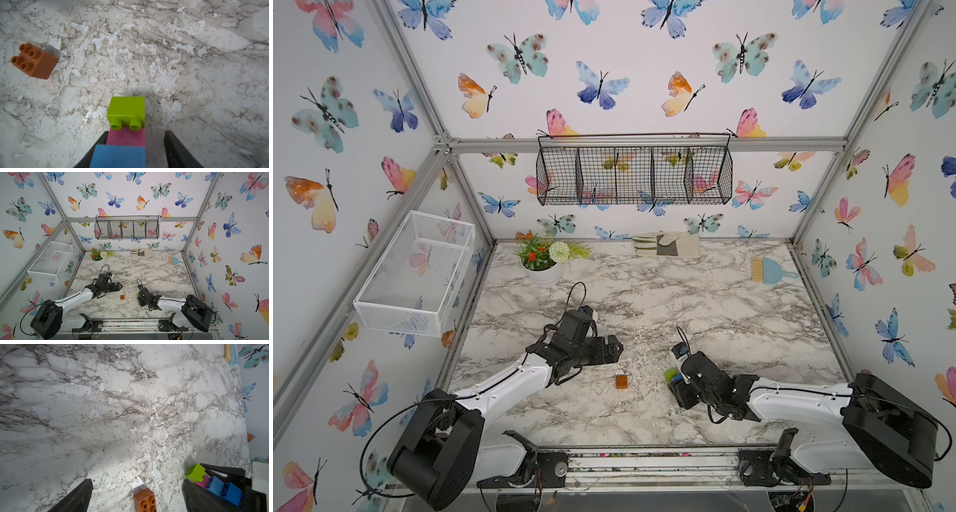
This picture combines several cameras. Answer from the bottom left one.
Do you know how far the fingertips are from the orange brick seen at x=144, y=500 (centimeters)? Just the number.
8.4

